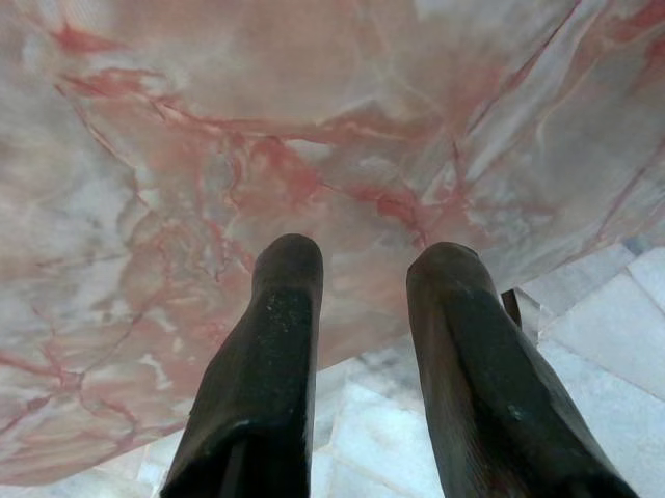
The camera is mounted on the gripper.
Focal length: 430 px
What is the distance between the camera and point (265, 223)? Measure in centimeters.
27.8
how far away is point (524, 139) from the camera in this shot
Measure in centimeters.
32.2
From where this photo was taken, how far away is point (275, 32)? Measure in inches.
7.3
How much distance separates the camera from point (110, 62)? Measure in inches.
6.6
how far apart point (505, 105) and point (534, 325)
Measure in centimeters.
64.7
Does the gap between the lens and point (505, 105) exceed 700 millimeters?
No.
